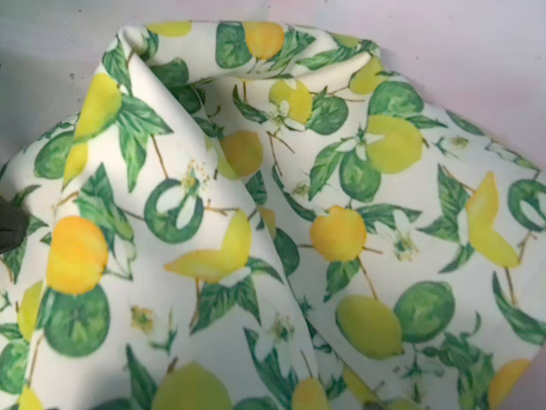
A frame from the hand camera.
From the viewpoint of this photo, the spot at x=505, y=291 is 169 mm away.
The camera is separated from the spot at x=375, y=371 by 168 mm.
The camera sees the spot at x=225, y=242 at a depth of 126 mm.
